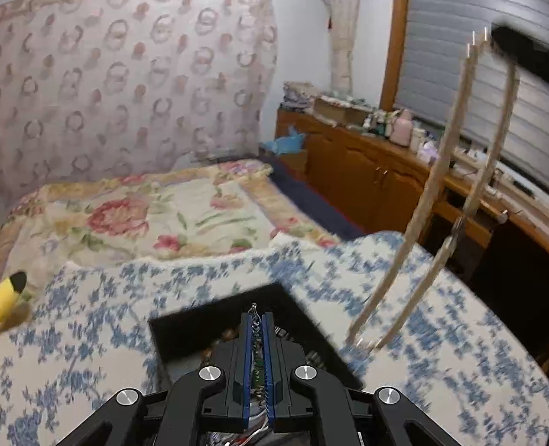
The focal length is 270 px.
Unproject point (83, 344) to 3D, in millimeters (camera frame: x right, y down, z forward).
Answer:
(-196, 119, 200)

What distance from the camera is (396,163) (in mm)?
1345

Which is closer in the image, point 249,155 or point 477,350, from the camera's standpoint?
point 477,350

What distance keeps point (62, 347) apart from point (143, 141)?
6.062 feet

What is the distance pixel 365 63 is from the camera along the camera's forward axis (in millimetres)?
1747

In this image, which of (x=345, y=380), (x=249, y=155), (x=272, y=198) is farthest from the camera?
(x=249, y=155)

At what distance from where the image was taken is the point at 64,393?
148mm

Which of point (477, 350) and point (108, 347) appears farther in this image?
point (477, 350)

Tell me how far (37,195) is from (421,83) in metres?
2.345

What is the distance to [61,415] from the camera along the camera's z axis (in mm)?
130

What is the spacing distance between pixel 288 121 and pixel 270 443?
2181mm

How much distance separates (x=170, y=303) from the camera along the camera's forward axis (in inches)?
10.53

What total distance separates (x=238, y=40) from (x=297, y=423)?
216.5 cm

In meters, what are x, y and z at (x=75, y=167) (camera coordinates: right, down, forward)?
(-1.408, -0.447, 1.495)

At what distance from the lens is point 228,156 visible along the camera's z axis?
2.127 meters

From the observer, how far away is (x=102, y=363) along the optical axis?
190mm

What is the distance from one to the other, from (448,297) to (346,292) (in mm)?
181

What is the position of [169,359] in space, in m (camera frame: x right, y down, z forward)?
(-0.095, 0.122, 0.204)

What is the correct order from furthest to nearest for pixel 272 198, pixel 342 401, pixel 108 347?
1. pixel 272 198
2. pixel 108 347
3. pixel 342 401

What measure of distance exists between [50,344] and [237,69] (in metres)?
2.058

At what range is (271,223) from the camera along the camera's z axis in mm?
968

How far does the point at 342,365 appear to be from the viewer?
179mm

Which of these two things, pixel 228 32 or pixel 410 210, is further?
pixel 228 32
